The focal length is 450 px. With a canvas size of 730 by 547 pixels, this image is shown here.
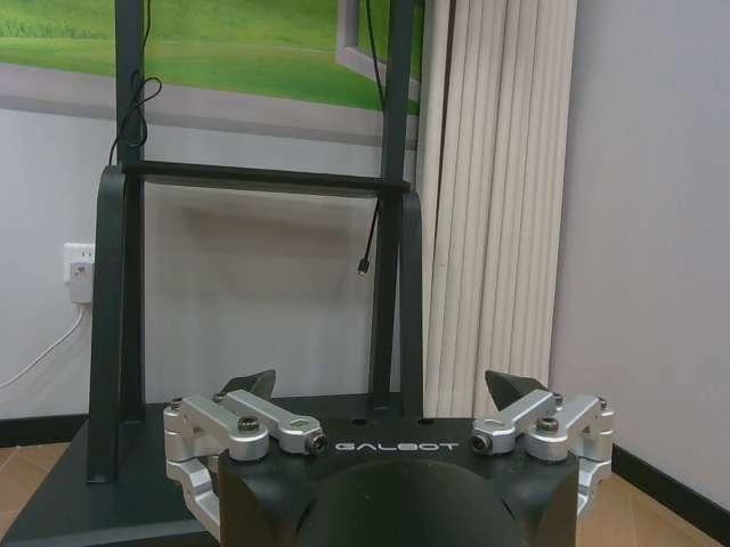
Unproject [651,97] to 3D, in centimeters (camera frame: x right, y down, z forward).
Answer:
(59.0, -36.6, 89.4)

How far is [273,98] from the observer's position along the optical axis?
994mm

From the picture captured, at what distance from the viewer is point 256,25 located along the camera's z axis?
962 mm

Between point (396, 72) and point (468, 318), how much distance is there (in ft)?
1.868

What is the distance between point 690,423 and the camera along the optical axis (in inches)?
32.22

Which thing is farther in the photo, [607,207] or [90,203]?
[607,207]

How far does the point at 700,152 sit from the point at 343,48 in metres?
0.756

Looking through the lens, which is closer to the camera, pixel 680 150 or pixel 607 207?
pixel 680 150

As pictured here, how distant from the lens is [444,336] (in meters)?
1.034

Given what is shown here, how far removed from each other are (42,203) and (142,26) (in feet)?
1.322

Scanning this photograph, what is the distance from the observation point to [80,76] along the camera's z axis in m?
0.880

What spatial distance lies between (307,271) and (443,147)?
1.393 feet

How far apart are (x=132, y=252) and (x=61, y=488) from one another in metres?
0.405

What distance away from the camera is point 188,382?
1.027 metres

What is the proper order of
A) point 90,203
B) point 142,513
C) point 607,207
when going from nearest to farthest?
point 142,513 → point 90,203 → point 607,207

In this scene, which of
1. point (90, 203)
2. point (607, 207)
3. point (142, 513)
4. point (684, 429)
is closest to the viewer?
point (142, 513)

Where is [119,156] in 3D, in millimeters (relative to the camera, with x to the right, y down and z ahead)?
(-440, -222, 809)

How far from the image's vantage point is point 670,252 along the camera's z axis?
85.6cm

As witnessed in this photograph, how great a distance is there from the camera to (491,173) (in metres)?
1.024

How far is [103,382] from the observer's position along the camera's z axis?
69.9 cm

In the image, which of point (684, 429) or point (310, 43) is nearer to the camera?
point (684, 429)

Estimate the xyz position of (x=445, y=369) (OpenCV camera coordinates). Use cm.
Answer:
(19.9, 21.6, 104.5)

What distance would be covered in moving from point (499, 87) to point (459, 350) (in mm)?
611
